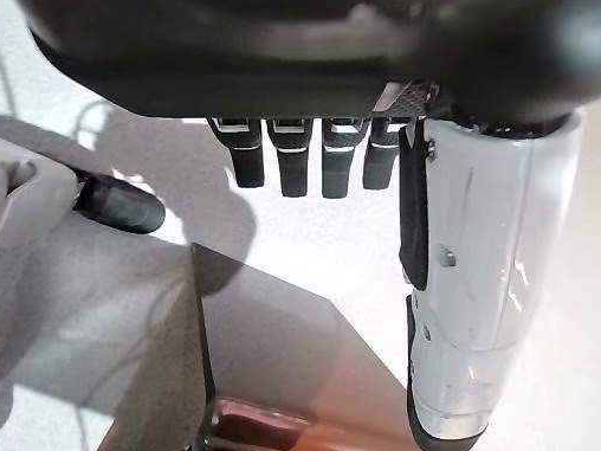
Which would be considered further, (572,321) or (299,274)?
(572,321)

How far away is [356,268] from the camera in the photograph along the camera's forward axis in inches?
30.27

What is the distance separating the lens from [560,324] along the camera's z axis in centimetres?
104.7

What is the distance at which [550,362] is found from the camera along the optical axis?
41.20 inches

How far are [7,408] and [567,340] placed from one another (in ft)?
4.144

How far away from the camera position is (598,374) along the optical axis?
3.756 feet

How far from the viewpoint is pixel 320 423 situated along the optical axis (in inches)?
12.11

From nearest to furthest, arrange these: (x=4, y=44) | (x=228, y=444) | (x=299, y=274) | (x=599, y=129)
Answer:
(x=228, y=444) < (x=4, y=44) < (x=299, y=274) < (x=599, y=129)

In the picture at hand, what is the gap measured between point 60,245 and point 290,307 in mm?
338

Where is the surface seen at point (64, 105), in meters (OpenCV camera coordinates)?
(-0.328, -0.167, 0.555)

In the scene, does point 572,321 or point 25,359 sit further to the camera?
point 572,321

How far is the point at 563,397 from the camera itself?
108.6cm

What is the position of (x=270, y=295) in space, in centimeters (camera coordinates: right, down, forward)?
(-4.5, 10.4, 58.1)

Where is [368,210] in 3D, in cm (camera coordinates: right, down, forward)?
(13.5, -3.1, 76.7)

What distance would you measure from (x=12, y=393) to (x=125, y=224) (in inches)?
10.96

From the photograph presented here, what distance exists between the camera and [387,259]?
0.796 meters

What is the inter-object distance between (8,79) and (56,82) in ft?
0.173

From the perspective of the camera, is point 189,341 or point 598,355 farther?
point 598,355

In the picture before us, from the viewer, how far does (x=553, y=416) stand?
3.528 feet

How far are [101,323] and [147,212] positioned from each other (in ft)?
0.598

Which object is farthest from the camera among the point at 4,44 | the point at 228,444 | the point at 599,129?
the point at 599,129

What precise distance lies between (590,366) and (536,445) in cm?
29.2

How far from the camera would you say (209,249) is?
65.3 centimetres
